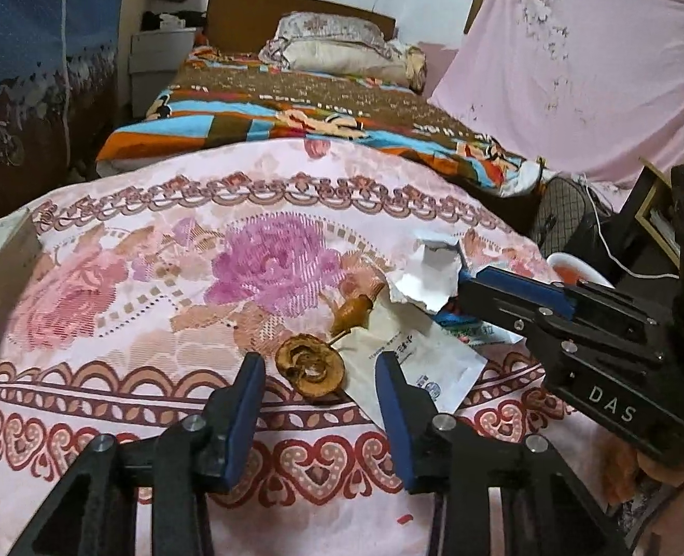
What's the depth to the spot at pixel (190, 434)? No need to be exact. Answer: Maybe 6 centimetres.
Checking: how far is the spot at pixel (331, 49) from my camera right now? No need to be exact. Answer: The depth is 155 centimetres.
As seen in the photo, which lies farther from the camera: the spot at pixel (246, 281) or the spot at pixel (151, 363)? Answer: It's the spot at pixel (246, 281).
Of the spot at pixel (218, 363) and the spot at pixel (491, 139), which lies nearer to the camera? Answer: The spot at pixel (218, 363) is the nearer one.
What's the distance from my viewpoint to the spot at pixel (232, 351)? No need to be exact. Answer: The camera is 12 centimetres from the spot at pixel (232, 351).
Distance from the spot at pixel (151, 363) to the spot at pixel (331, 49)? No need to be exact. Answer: 200 centimetres or so.
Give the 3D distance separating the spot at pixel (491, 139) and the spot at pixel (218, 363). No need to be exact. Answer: Close to 136 centimetres.
